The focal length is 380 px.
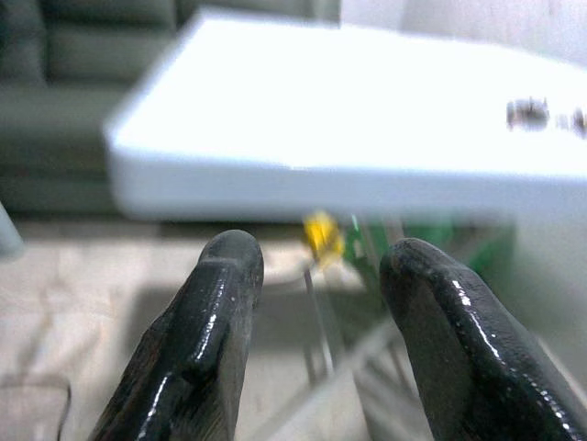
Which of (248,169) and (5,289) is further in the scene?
(5,289)

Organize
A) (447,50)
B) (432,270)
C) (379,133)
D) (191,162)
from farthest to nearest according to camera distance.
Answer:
(447,50) > (379,133) > (191,162) > (432,270)

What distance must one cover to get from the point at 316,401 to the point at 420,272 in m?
0.892

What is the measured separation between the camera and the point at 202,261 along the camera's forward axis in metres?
0.081

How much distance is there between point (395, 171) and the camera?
0.827ft

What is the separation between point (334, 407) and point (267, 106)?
0.769 m

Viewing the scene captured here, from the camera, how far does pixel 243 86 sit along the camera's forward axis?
0.375 m

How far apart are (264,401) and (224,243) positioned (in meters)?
0.870

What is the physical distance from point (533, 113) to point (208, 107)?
0.986 feet

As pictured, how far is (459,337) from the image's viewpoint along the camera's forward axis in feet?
0.207

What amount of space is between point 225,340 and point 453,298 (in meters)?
0.042

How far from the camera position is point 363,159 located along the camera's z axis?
0.816ft

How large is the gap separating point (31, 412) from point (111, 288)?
1.202ft

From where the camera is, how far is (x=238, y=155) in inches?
9.12

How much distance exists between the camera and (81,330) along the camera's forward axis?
3.161 ft

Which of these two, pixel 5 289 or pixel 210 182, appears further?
pixel 5 289

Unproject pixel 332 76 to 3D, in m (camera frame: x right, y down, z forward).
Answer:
(0.041, -0.173, 0.454)

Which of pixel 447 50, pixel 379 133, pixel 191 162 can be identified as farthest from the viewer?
pixel 447 50

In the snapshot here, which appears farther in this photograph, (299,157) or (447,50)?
(447,50)

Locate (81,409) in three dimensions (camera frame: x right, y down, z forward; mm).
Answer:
(-474, 414, 808)

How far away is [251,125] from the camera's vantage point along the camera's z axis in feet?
0.924

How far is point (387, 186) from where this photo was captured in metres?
0.256

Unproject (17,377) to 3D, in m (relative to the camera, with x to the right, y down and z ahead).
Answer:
(-0.643, 0.361, 0.850)
